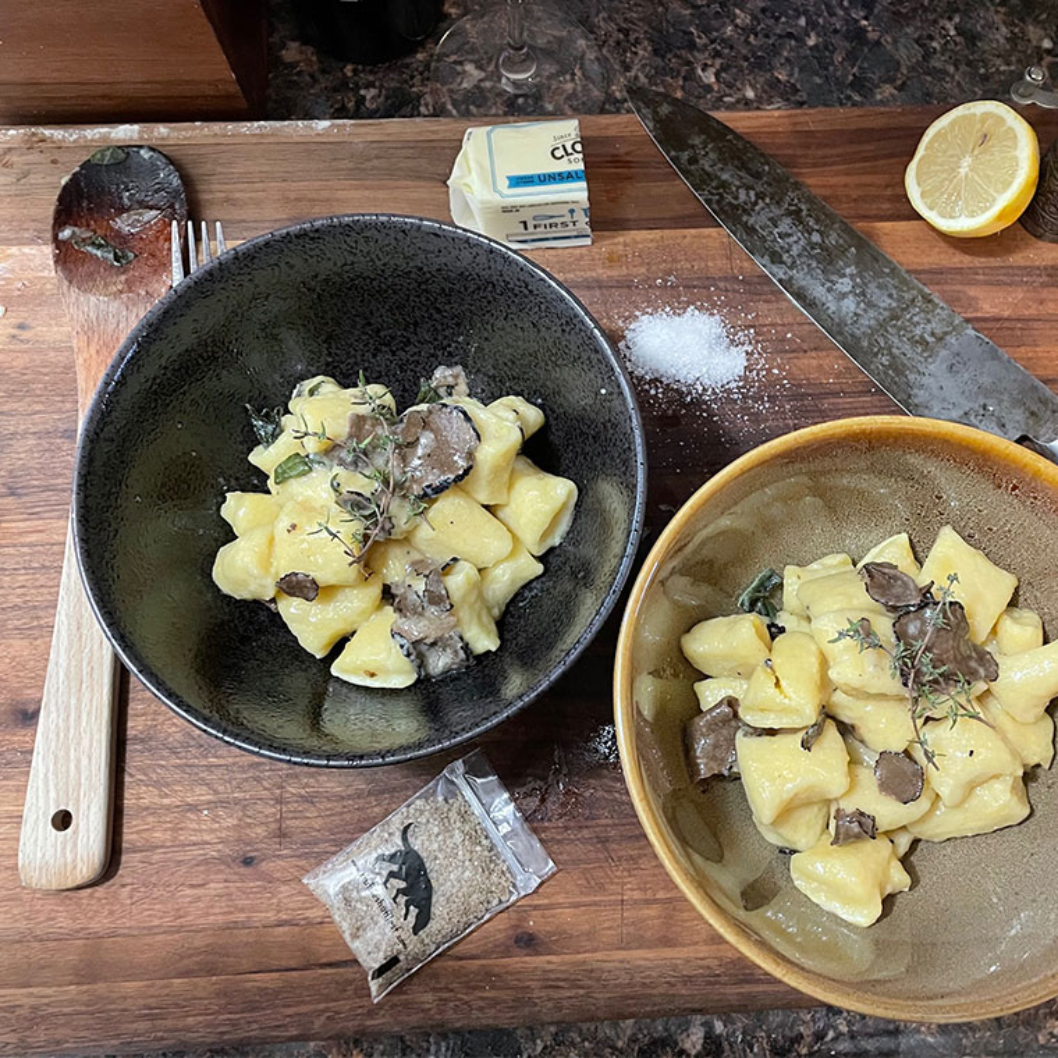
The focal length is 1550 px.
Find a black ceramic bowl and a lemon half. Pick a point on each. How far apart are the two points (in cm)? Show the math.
Black ceramic bowl: at (209, 441), depth ≈ 59.4 cm
Lemon half: at (975, 170), depth ≈ 64.5 cm
Gap across the image ≈ 32.8 cm
Depth gap = 64.5 - 59.4 = 5.1 cm
Distance = √(gap across the image² + depth gap²) = √(32.8² + 5.1²) = 33.2 cm
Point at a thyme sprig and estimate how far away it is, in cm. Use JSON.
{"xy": [922, 667], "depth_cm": 52.4}
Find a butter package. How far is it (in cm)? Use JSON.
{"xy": [522, 184], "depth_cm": 62.5}
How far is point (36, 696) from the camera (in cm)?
60.6
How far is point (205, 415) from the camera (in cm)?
58.9
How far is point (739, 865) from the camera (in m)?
0.55
